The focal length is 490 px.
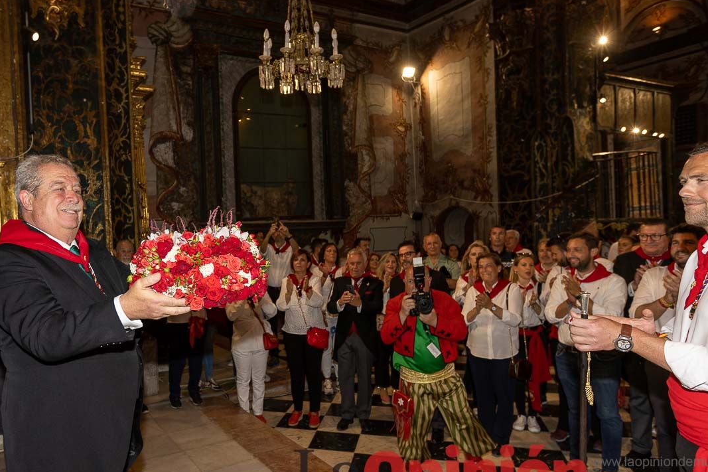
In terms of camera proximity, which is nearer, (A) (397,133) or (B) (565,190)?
(B) (565,190)

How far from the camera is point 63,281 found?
6.60ft

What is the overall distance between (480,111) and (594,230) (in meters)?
4.93

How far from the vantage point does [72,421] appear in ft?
6.40

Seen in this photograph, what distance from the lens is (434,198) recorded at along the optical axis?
530 inches

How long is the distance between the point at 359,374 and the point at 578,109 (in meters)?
7.17

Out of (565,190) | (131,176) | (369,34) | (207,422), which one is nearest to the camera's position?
(207,422)

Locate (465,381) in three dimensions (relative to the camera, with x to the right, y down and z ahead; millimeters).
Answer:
(1380, 1797, 5986)

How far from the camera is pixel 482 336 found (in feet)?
14.8

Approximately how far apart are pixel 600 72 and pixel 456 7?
4346 millimetres

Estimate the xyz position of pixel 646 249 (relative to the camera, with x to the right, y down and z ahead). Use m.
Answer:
(2.70, 0.12, 4.46)

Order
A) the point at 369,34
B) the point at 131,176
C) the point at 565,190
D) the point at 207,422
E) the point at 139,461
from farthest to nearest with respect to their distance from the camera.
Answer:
1. the point at 369,34
2. the point at 565,190
3. the point at 131,176
4. the point at 207,422
5. the point at 139,461

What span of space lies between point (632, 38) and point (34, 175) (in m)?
16.4

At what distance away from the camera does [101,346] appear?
180cm

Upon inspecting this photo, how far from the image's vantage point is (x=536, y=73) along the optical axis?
10065 millimetres

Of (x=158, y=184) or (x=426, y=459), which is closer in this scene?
(x=426, y=459)

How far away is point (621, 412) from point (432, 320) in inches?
122

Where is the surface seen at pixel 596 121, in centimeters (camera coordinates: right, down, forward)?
(480, -225, 963)

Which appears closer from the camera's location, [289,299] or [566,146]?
[289,299]

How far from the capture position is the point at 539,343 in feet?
17.3

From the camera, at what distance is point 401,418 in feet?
13.2

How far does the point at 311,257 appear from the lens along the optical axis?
7.16 meters

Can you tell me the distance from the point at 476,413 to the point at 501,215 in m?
6.62
